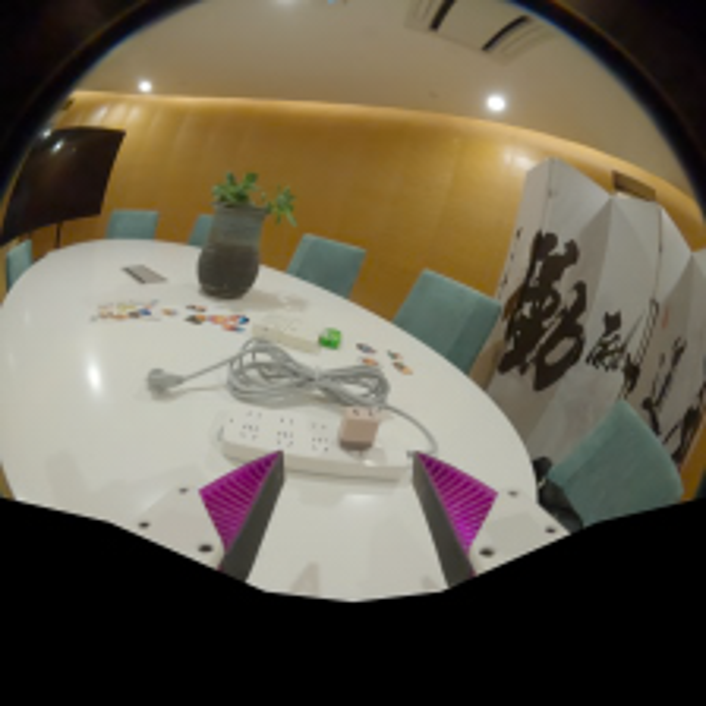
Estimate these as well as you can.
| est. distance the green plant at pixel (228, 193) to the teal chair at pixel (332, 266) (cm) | 105.3 |
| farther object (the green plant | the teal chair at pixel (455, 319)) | teal chair |
